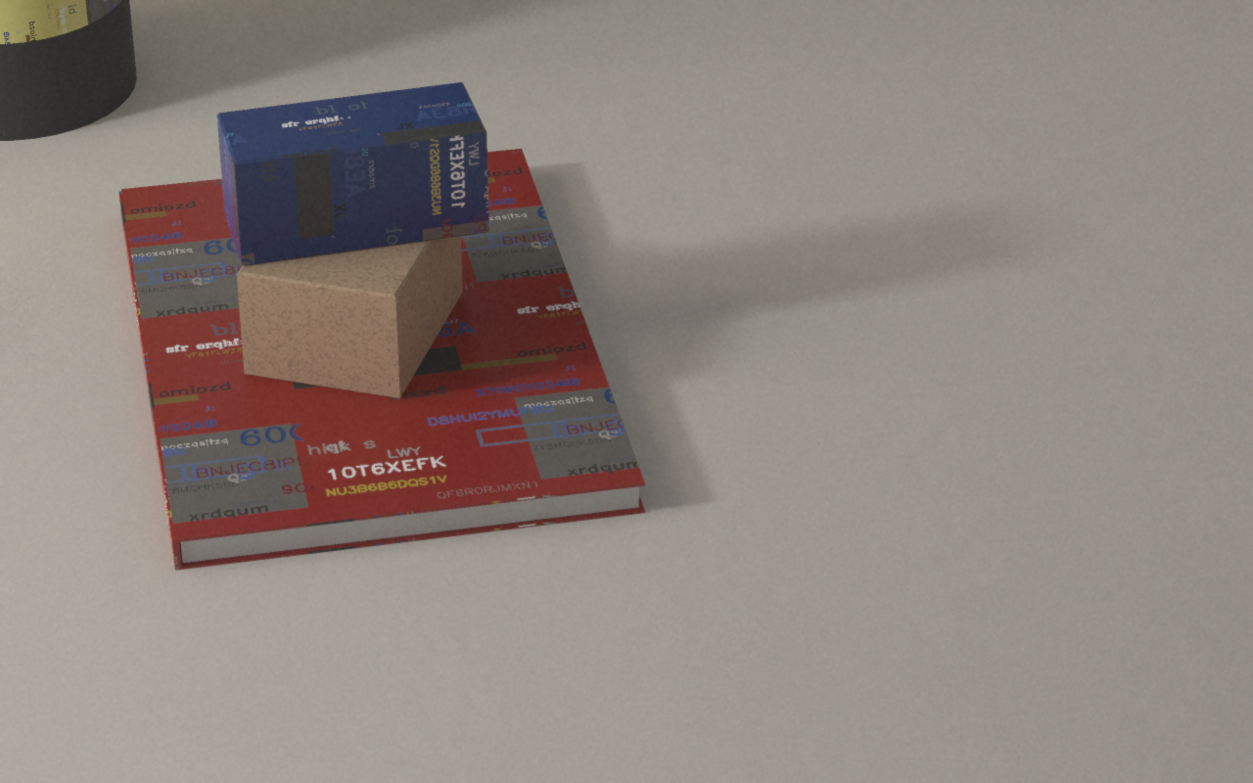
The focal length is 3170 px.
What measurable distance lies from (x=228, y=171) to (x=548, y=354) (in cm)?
12.0

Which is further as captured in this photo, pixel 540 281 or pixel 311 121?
pixel 540 281

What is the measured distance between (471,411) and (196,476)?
90 mm

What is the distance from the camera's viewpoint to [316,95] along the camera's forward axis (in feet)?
3.925

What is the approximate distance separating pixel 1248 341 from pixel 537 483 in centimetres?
25.5

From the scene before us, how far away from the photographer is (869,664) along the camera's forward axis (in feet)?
3.004

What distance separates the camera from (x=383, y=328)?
3.258 feet

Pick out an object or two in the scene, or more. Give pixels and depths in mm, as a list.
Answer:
- box [353, 172]: 991 mm

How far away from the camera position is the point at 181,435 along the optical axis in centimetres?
99.1

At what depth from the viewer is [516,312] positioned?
1.050m

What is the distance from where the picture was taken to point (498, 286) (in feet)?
3.489

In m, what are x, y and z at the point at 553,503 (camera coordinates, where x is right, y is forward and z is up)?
(-0.022, 0.969, -0.034)

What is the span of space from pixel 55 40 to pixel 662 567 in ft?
1.132

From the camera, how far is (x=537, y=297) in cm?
105.8

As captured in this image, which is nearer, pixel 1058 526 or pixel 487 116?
pixel 1058 526

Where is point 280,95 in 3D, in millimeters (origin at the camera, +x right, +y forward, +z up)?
(-131, 1196, 112)

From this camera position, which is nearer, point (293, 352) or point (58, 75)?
point (293, 352)

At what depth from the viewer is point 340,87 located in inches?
47.30
